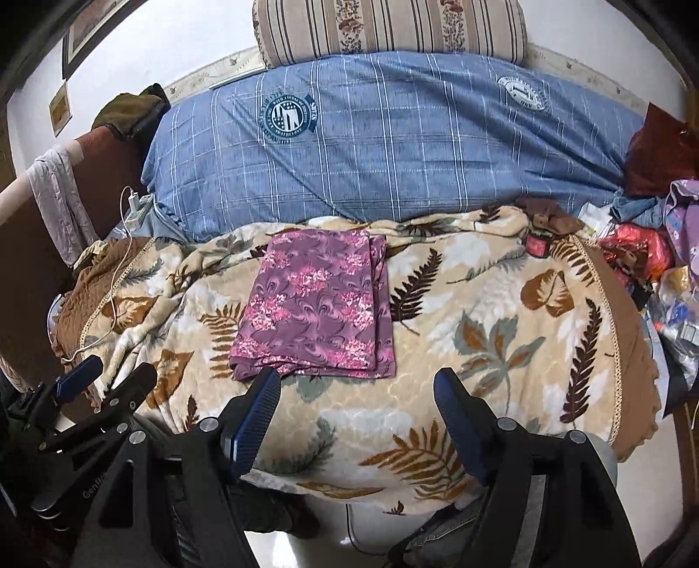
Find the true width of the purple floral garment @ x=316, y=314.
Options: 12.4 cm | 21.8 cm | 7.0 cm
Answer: 21.8 cm
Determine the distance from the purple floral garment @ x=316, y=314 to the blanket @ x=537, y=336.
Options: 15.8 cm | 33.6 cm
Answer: 33.6 cm
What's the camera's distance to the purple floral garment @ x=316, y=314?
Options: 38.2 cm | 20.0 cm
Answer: 38.2 cm
